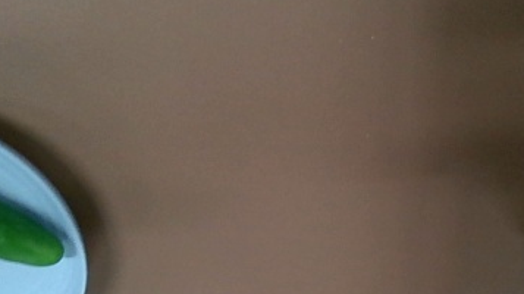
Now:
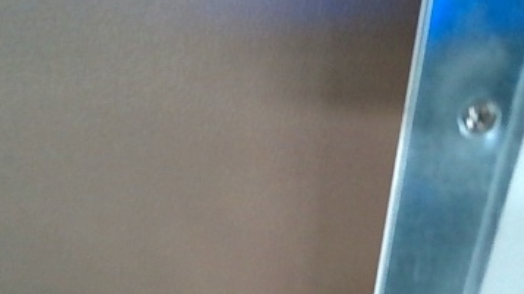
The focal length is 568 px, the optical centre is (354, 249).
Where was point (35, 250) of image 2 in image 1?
[225, 31]
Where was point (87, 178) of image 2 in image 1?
out of view
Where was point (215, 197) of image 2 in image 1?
out of view
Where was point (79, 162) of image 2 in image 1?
out of view
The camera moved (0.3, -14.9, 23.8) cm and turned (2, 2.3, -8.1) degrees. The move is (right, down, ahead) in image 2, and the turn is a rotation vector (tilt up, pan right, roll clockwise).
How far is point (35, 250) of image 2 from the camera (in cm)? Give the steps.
Match in image 1: (225, 31)
Lens distortion: small
Corrected for the turn = (225, 31) rotated by (-2, -2.3, 8.1) degrees = (233, 34)
Parallax in y = 34 - 250 = -216 px
Pixels from centre = 34 - 249 = -215 px
Depth = (focal length × move down - pixels from centre × move ahead) / parallax = (568 × (-14.9) - (-215) × 23.8) / (-216) = (-8463.2 - (-5117)) / (-216) = -3346.2 / (-216) = 15.5 cm
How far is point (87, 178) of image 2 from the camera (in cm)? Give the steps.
Match in image 1: out of view, so can't triangulate
Depth by eye ≈ 14.2 cm
